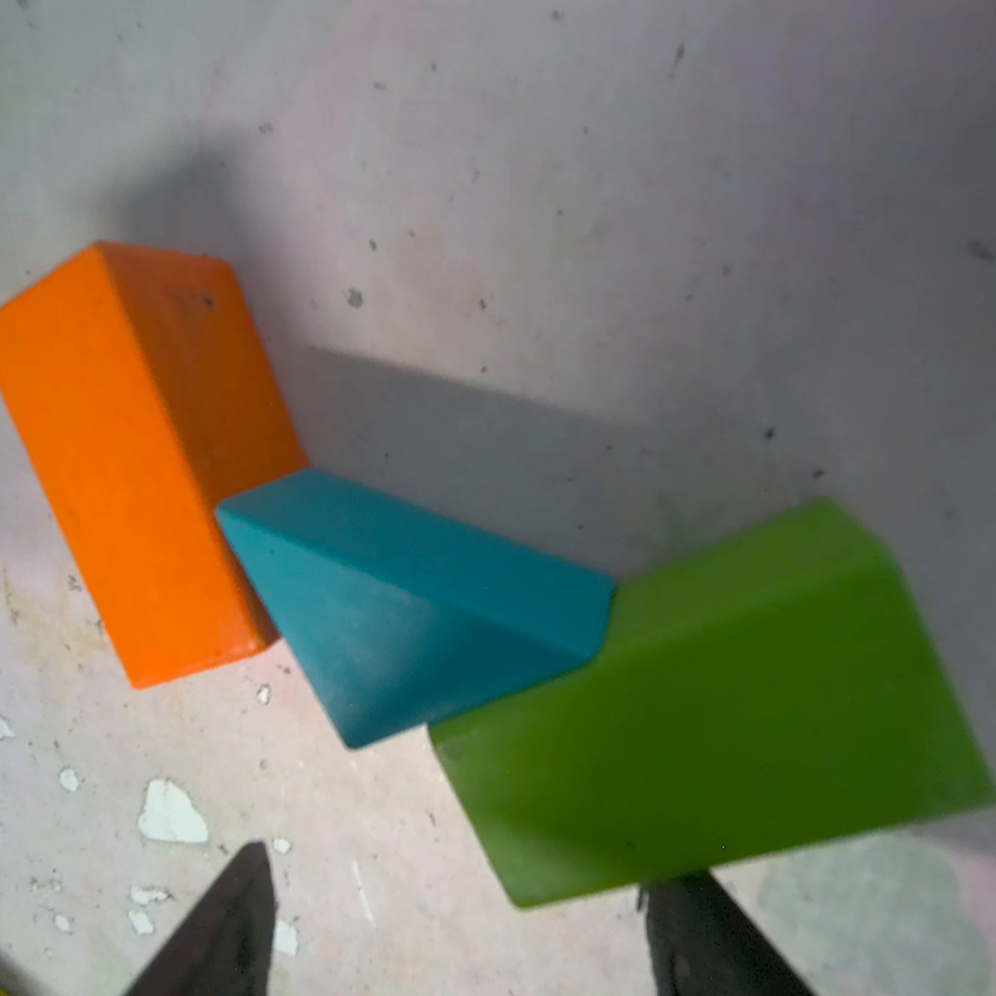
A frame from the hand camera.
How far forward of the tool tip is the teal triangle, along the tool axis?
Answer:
0.9 cm
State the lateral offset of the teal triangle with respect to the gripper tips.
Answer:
Left by 0.6 cm
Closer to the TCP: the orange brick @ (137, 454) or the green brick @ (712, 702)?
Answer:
The green brick
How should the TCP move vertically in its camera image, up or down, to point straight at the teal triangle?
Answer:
Up
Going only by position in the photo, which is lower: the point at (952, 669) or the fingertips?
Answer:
The fingertips
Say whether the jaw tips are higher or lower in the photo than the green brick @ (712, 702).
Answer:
Lower
